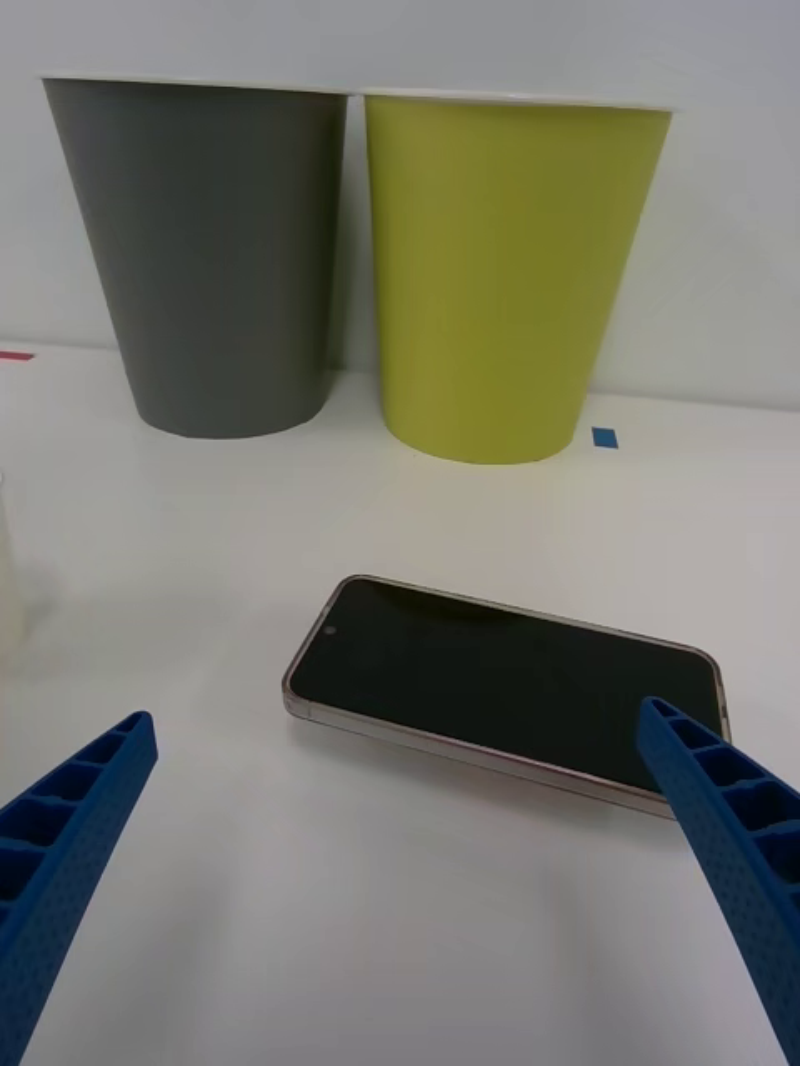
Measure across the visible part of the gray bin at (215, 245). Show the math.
True size ≈ 22.7 cm
Edge pixels: (178, 432), (196, 86)
Size in the image = √((196 − 178)² + (432 − 86)²) = 346 px
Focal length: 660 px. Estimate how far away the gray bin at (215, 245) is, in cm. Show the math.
Depth = focal length × true size / size in the image = 660 × 22.7 / 346 = 43.3 cm
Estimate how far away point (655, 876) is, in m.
0.227
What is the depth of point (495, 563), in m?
0.380
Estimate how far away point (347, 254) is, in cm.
57.0
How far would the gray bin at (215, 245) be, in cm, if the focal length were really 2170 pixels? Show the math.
Depth = focal length × true size / size in the image = 2170 × 22.7 / 346 = 142.4 cm
